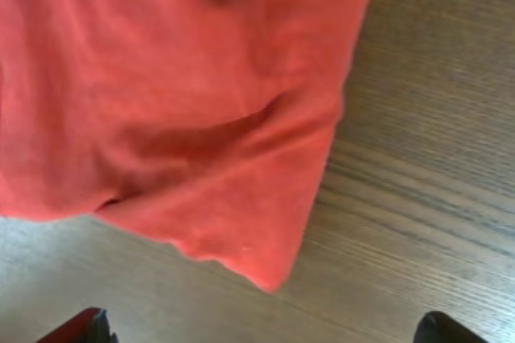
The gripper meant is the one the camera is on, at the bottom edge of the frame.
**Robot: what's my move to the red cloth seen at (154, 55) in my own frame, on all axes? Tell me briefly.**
Move 4.5 centimeters left, 2.9 centimeters up and 12.5 centimeters forward.

